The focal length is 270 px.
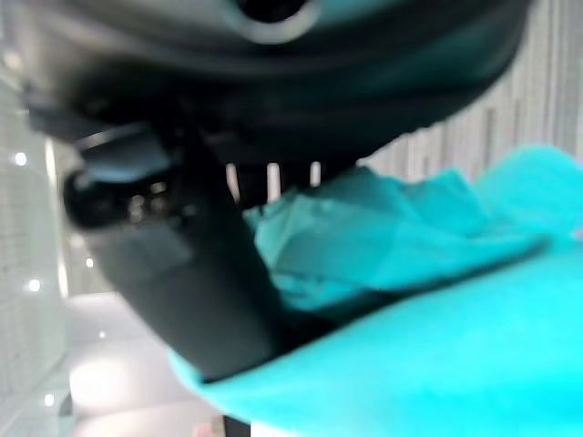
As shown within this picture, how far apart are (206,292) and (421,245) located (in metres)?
0.072

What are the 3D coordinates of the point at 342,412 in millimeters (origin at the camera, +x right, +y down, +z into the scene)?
(17, 58, 87)

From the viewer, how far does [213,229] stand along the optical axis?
0.061m

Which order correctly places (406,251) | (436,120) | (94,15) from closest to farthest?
(94,15), (436,120), (406,251)

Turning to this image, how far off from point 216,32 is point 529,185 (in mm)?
149

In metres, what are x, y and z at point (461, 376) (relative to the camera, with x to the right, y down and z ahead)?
(0.052, 0.045, 0.084)

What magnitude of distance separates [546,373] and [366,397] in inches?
2.16

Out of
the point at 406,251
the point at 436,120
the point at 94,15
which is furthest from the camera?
the point at 406,251

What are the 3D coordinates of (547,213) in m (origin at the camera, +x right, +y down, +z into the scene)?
(0.111, -0.007, 0.118)

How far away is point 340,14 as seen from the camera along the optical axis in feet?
0.135

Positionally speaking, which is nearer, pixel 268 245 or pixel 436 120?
pixel 436 120

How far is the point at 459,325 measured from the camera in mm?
83

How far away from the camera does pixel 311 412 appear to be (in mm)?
88

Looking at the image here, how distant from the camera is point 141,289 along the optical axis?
6.5cm

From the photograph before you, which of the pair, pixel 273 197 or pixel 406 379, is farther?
pixel 273 197

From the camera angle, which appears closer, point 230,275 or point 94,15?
point 94,15

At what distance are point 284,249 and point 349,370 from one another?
0.140 ft

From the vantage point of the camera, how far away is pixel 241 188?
125 mm

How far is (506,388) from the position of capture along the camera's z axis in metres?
0.084

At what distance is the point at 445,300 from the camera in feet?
0.283

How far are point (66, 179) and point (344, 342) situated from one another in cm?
8.3

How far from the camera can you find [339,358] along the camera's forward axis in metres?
0.083

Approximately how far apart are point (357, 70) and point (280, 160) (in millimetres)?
32
